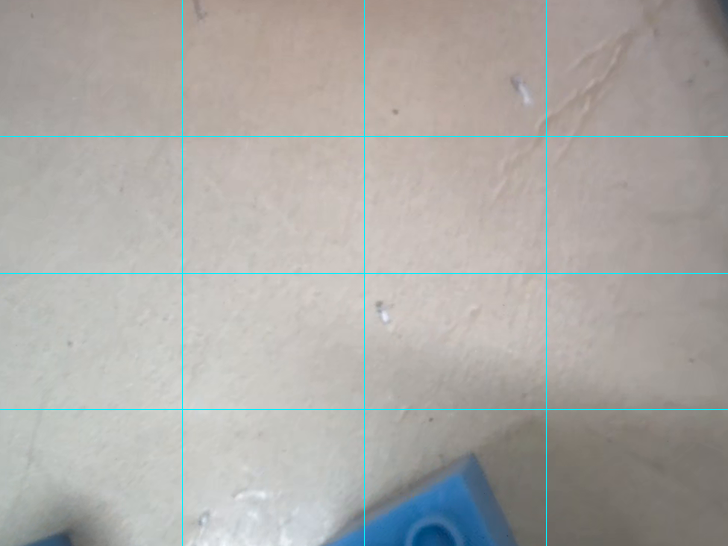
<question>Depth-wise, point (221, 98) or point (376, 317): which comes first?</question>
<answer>The nearer one is point (376, 317).</answer>
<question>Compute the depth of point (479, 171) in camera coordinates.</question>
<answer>Estimated at 10.8 centimetres.</answer>
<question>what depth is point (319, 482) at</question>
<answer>11.0 centimetres, roughly.</answer>
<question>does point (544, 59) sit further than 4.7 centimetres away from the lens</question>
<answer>yes</answer>
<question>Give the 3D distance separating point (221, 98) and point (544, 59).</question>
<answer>The distance is about 7.4 centimetres.</answer>
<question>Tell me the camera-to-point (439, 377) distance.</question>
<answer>Roughly 10.4 centimetres from the viewpoint.</answer>
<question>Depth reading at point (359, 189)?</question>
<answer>Roughly 11.7 centimetres from the viewpoint.</answer>
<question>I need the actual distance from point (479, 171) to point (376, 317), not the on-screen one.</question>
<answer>My estimate is 3.7 centimetres.</answer>
